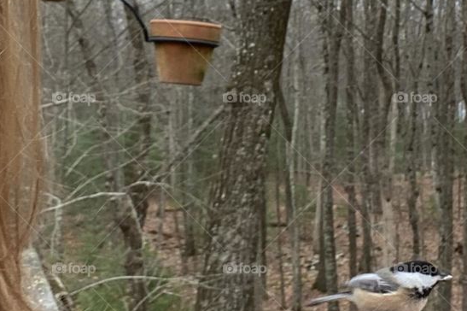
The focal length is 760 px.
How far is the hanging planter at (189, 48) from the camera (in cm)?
232.4
